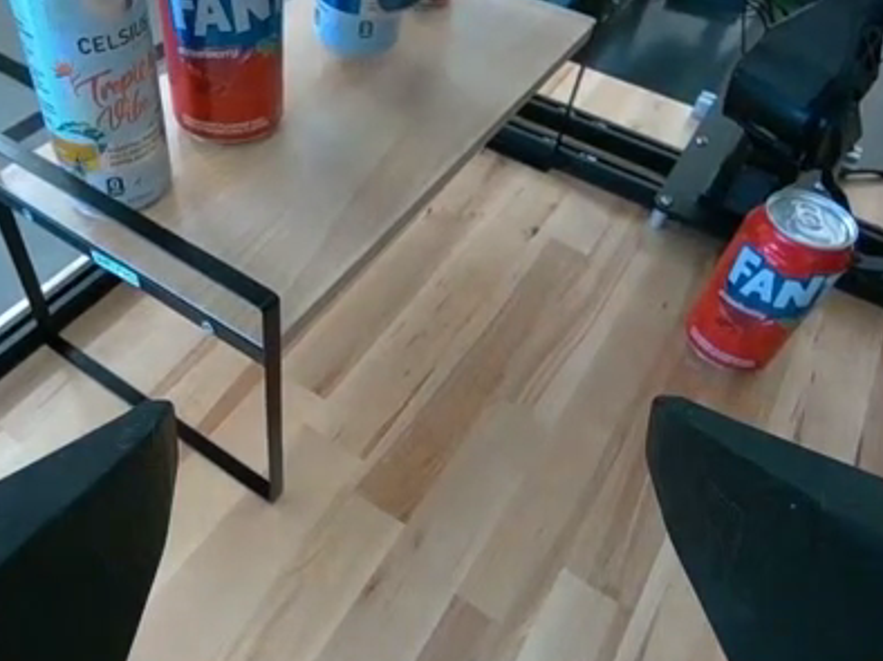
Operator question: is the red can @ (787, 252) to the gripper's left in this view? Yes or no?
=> No
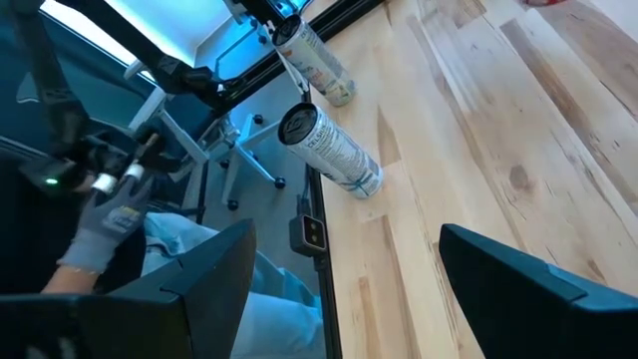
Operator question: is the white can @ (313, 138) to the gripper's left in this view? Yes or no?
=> Yes
